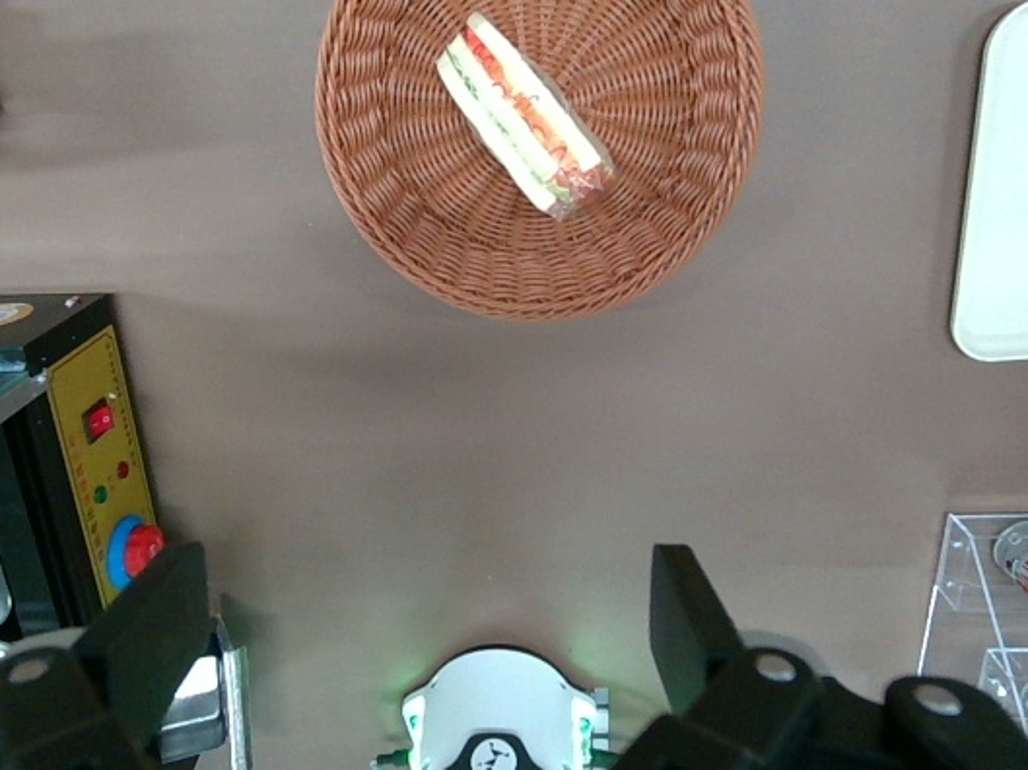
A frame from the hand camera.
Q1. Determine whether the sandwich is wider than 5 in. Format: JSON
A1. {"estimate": false}

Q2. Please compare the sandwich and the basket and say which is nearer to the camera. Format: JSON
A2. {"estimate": "sandwich"}

